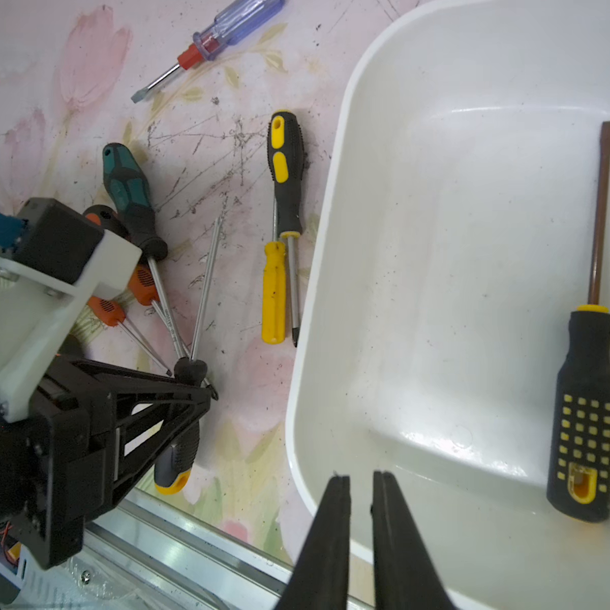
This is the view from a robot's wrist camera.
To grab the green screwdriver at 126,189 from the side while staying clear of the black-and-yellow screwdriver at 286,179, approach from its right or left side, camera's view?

Left

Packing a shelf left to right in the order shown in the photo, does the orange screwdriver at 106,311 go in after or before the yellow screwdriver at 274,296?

Before

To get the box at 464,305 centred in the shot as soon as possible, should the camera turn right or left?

Right

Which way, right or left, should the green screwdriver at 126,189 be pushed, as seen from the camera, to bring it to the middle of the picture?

Right

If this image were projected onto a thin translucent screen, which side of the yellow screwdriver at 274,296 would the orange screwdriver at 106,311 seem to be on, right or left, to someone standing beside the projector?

Left

